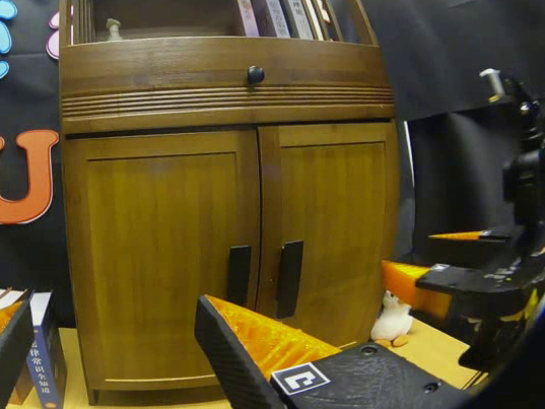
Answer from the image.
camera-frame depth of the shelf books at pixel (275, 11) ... 24.8 inches
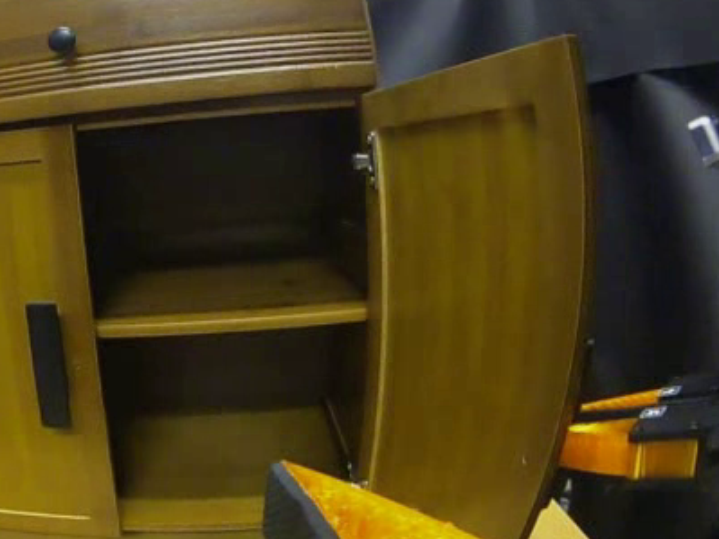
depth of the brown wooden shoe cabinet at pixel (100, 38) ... 16.6 inches
